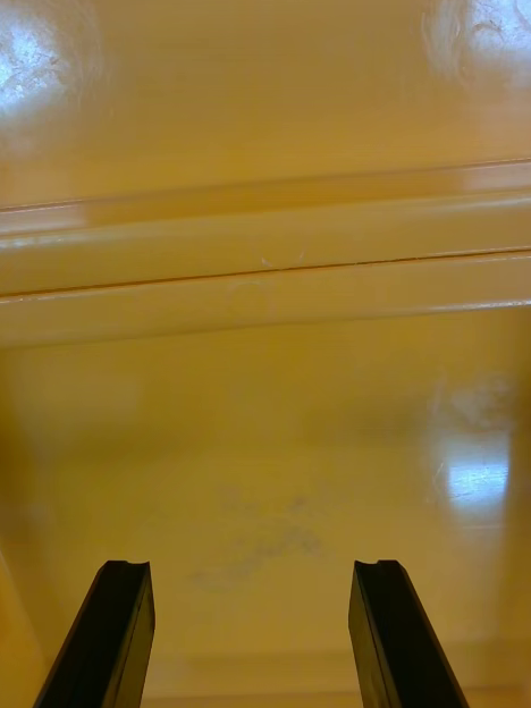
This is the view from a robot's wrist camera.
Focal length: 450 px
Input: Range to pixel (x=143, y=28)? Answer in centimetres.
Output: 14.9 cm.
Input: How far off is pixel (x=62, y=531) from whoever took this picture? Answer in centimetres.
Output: 23.1 cm.
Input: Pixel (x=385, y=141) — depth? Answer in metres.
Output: 0.164 m.
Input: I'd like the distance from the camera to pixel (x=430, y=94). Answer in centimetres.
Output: 15.9 cm.
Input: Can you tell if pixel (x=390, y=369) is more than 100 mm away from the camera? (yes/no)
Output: Yes.
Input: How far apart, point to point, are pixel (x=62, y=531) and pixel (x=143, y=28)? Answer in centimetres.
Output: 22.9 cm.
